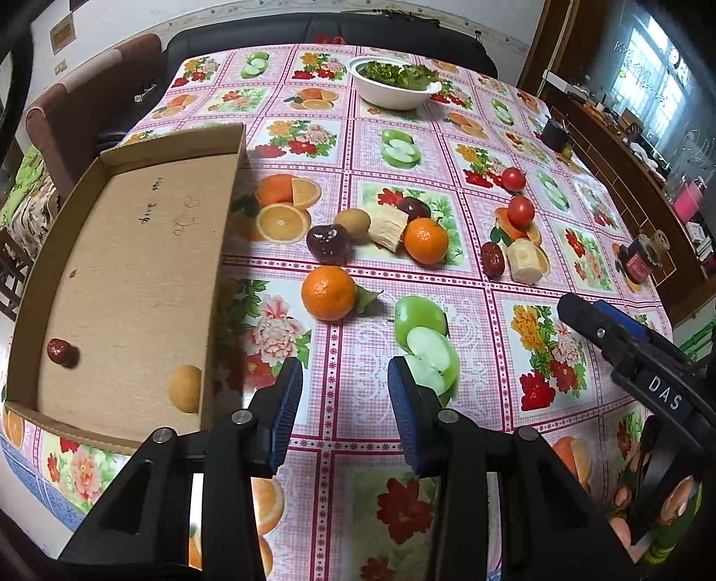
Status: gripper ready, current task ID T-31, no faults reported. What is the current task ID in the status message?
T-31
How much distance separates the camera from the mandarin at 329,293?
Roughly 16.1 cm
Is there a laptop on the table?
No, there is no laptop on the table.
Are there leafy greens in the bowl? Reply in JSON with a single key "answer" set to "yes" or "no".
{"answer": "yes"}
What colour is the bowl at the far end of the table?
The bowl is white.
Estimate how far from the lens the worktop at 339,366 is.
Roughly 16.8 cm
